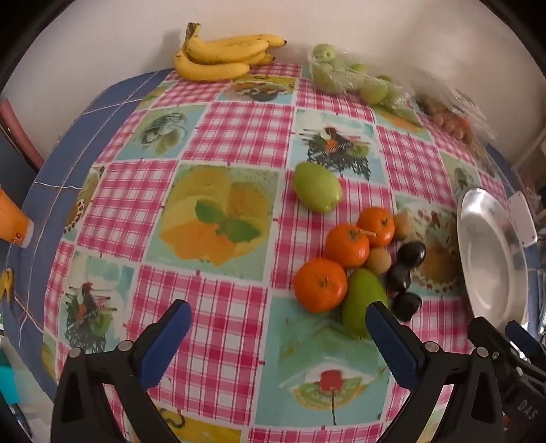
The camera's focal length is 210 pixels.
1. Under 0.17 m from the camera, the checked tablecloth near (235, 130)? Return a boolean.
false
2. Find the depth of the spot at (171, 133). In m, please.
0.237
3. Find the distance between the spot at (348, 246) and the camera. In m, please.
0.153
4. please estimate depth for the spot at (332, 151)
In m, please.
0.231
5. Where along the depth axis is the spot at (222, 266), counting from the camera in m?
0.175
